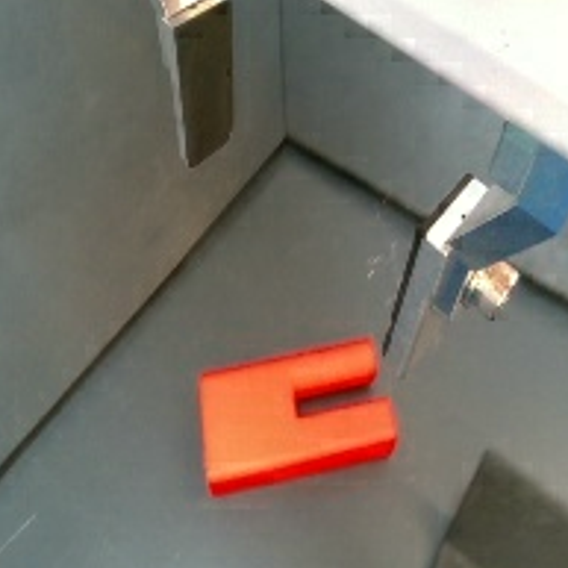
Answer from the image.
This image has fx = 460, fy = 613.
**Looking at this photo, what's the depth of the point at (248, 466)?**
23.1 cm

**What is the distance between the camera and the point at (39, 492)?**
24.2 cm

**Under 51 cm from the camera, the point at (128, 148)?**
Yes

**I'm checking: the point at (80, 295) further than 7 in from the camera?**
Yes

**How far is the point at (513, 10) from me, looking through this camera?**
6.7 cm

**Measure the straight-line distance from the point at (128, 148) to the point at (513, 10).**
26.6 cm

